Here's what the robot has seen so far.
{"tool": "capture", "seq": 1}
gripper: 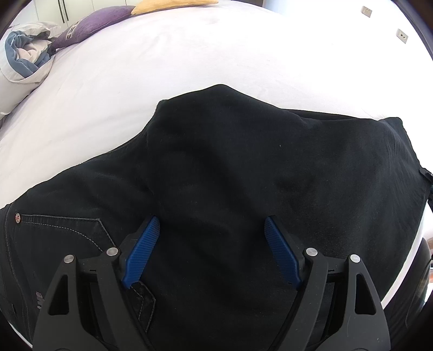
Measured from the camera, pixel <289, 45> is 210 mm away.
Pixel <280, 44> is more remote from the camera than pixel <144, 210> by 84 mm.
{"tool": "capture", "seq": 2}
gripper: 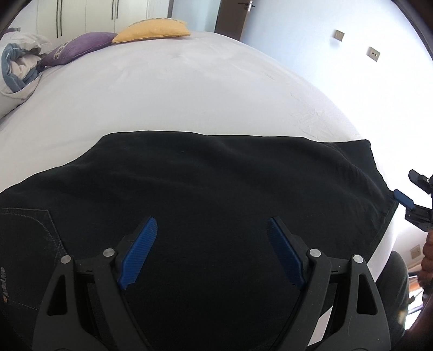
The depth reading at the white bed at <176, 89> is 251 mm.
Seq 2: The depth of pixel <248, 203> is 165 mm.
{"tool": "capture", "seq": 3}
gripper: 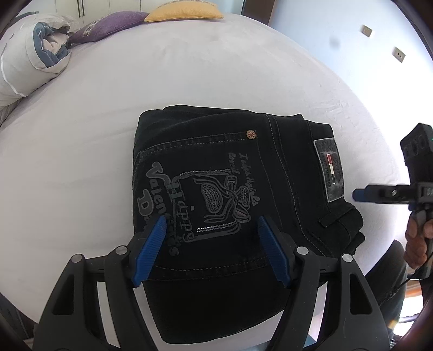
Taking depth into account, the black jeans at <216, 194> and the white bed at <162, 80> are 270 mm apart.
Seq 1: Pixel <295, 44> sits 217 mm from the camera.
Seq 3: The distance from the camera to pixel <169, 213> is 131 mm.
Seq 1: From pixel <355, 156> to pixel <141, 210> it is 215 mm.
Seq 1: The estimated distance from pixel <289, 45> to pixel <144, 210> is 341 mm.
